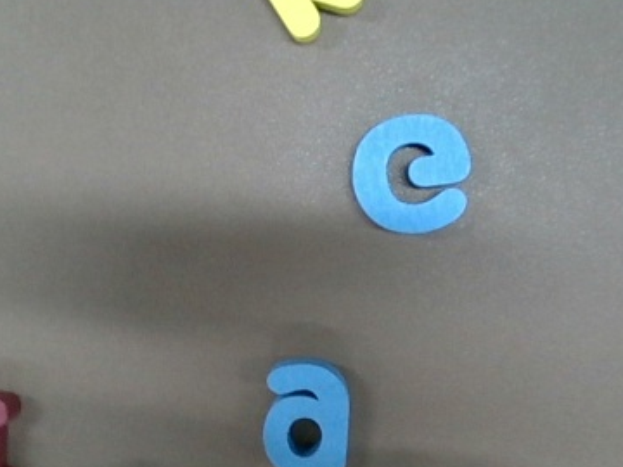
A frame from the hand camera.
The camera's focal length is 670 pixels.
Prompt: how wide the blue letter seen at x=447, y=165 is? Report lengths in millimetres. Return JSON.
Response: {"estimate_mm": 30}

